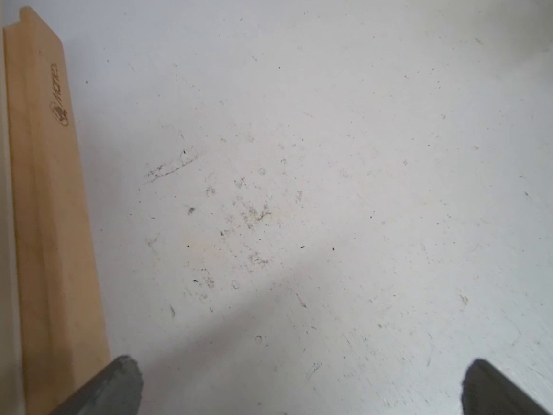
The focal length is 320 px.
**Estimate how far from the lens the point at (393, 139) is. Use centimeters.**
24.8 centimetres

**From where this photo was taken, how far away is the point at (332, 12), in centimeters?**
31.1 centimetres

**I'd like to know which is nearer the camera: the point at (171, 362) or the point at (125, 50).**
the point at (171, 362)

